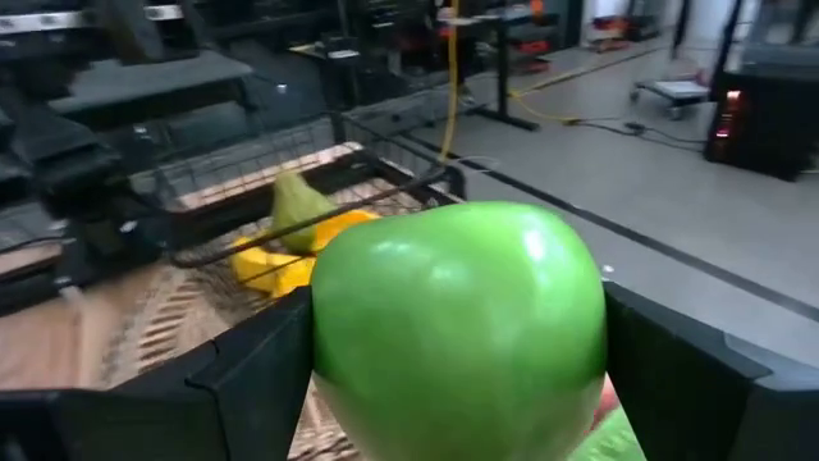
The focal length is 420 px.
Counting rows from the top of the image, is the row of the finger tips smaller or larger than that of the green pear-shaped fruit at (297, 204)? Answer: larger
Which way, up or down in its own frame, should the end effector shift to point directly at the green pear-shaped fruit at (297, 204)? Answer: down
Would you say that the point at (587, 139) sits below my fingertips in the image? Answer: no
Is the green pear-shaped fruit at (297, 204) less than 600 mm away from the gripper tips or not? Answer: yes
